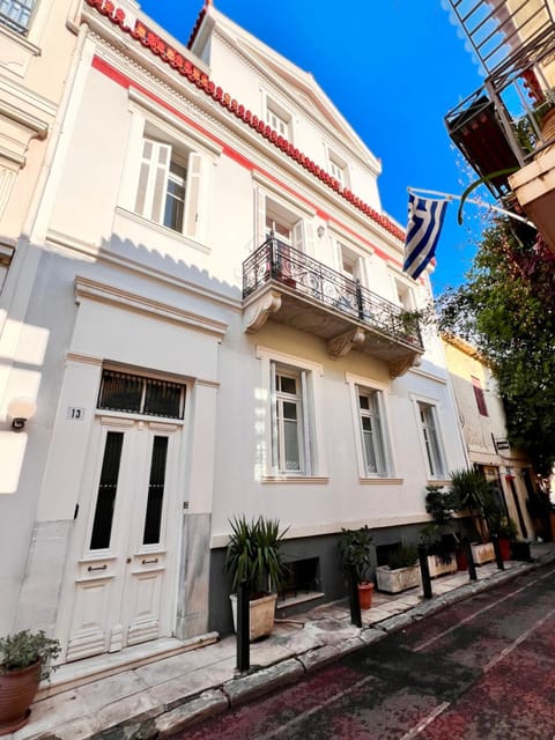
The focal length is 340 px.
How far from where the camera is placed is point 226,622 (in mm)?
4844

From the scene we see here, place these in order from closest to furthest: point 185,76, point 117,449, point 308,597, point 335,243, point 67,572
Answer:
point 67,572, point 117,449, point 308,597, point 185,76, point 335,243

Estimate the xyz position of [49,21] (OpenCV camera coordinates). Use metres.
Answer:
(-4.22, -6.44, 6.21)

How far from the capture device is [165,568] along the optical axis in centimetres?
480

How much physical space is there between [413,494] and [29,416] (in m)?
8.20

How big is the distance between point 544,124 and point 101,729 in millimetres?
6991

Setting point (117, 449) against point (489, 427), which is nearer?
point (117, 449)

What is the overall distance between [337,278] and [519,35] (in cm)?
546

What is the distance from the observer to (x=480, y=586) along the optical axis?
6820 millimetres

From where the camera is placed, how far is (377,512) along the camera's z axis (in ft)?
24.5

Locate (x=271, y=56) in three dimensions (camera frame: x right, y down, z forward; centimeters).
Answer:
(-20, -983, 1054)

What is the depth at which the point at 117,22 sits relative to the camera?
670 cm

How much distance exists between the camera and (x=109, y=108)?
20.6ft

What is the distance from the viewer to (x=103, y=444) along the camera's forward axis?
15.5 feet

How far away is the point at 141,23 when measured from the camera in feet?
24.7

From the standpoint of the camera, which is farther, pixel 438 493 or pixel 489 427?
pixel 489 427

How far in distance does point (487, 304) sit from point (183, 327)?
5.91m

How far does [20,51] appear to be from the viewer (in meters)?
5.71

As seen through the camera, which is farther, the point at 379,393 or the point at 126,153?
the point at 379,393

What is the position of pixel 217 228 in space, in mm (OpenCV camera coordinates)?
(-1244, -2959, 7031)

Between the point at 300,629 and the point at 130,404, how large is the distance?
13.8 ft

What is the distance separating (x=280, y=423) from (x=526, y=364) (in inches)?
233

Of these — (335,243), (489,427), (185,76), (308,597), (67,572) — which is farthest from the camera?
(489,427)
